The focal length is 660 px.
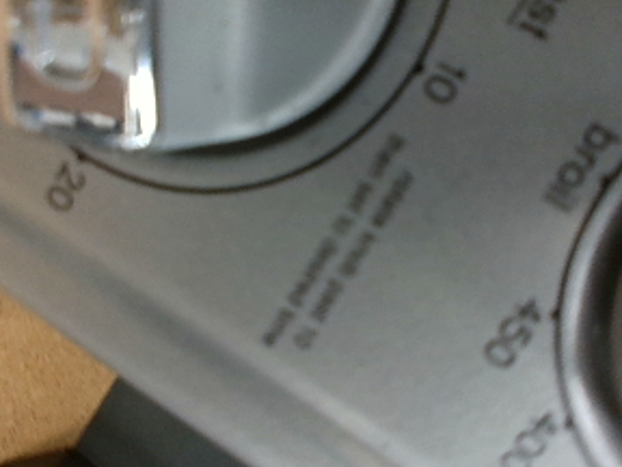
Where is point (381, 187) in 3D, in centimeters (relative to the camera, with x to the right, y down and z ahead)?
(0.6, -0.4, 5.5)

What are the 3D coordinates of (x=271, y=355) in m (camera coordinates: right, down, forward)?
(-0.004, 0.011, 0.058)

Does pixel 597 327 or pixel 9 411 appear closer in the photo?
pixel 597 327

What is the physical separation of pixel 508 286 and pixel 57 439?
1.477ft

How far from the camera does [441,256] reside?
54 mm

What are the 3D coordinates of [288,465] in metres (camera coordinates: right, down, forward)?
(-0.002, 0.021, 0.060)

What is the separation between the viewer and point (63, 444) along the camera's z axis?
1.503 ft

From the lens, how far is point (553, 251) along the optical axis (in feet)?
0.173

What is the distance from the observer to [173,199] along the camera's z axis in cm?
5.8

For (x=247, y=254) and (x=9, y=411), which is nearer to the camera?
(x=247, y=254)

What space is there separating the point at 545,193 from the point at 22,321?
0.996 ft

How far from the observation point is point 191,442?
464 mm

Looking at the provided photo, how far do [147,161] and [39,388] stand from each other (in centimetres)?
35.5

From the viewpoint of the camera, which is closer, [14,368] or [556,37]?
[556,37]

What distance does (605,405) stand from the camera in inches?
2.13

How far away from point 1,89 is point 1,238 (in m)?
0.014

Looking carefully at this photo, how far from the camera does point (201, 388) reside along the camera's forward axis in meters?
0.060

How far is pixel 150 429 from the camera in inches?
18.46

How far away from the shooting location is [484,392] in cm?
5.5
